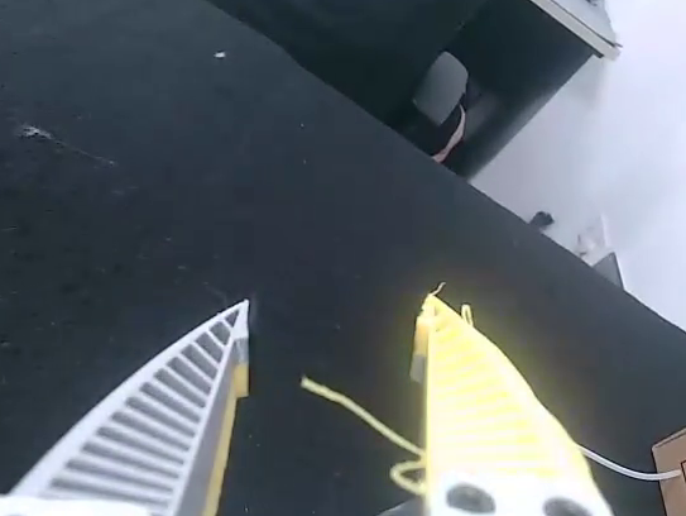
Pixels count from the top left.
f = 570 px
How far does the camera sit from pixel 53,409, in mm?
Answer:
approximately 183 millimetres
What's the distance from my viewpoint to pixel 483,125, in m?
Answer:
approximately 1.90 metres
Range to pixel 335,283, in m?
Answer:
approximately 0.29 metres
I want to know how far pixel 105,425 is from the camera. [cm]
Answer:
approximately 9 centimetres
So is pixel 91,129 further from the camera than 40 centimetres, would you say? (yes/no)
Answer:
no
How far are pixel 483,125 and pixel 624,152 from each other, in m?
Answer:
approximately 0.42 metres
